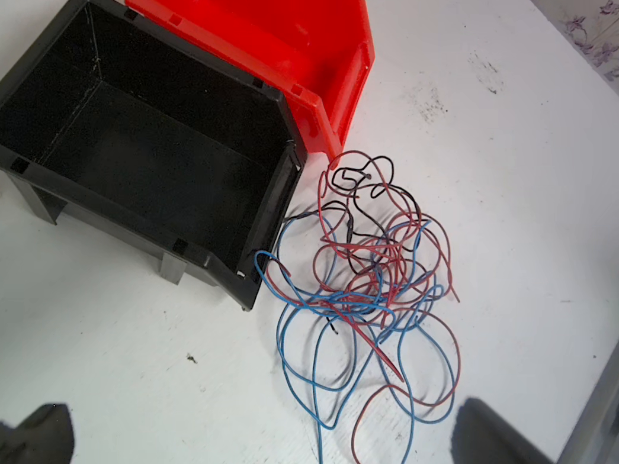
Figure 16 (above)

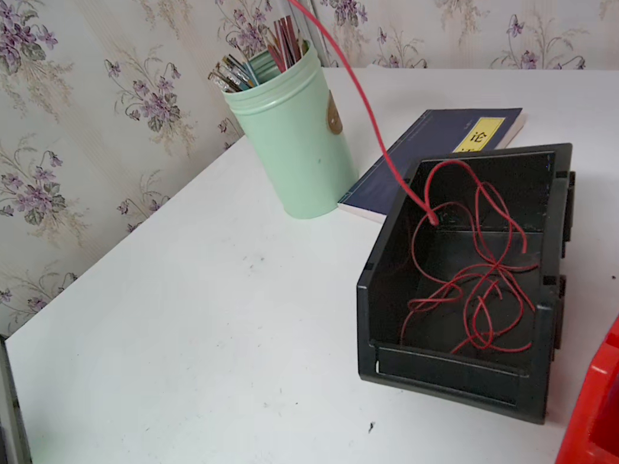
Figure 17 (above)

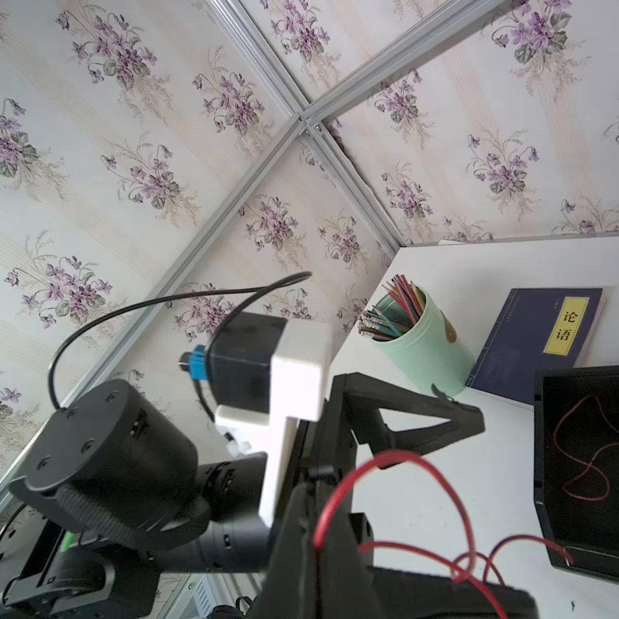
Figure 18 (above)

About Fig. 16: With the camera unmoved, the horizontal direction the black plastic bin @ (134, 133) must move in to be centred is right.
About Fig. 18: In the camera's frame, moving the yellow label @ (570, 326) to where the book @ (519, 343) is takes 4.9 cm to the left, 2.6 cm down and 3.8 cm forward.
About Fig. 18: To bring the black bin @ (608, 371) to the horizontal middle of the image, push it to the left.
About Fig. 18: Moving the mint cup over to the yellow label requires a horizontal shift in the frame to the right.
